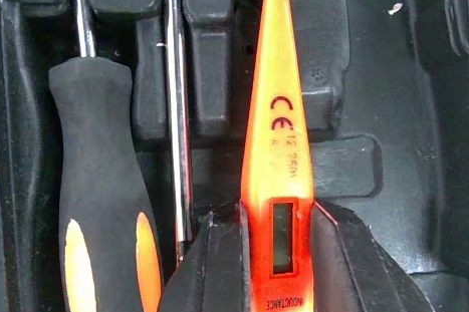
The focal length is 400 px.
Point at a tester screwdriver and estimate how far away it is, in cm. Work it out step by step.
Position in the image: (277, 170)
Edge pixels: (241, 201), (313, 201)
Apparent size = 313 - 241 = 72 px
Actual size ≈ 1.7 cm
Depth = focal length × actual size / apparent size = 400 × 1.7 / 72 = 9.4 cm
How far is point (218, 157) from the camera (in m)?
0.118
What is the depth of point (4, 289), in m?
0.089
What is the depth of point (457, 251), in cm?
12.1
